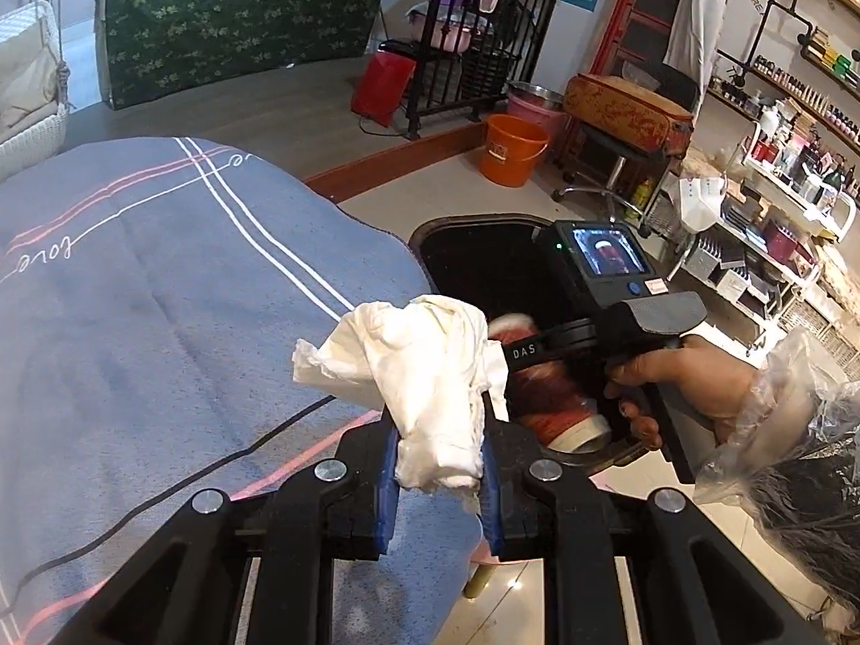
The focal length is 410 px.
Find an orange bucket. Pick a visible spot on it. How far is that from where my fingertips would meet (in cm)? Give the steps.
Where the fingertips would meet: pixel (439, 399), depth ≈ 13.1 cm
Orange bucket: pixel (512, 148), depth ≈ 167.8 cm
Forward = object depth - fingertip depth = 167.8 - 13.1 = 154.7 cm
Right of the fingertips ≈ 31.5 cm
Down from the fingertips ≈ -66.8 cm
Straight-line distance = √(forward² + right² + down²) = √(154.7² + 31.5² + (-66.8)²) = 171.4 cm
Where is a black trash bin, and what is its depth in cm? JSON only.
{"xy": [471, 250], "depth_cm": 47.5}
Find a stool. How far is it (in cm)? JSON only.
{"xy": [617, 147], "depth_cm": 146.1}
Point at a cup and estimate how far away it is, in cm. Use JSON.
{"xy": [551, 396], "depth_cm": 28.4}
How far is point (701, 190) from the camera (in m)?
1.205
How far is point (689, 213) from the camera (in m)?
1.253
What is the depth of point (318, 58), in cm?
235.0
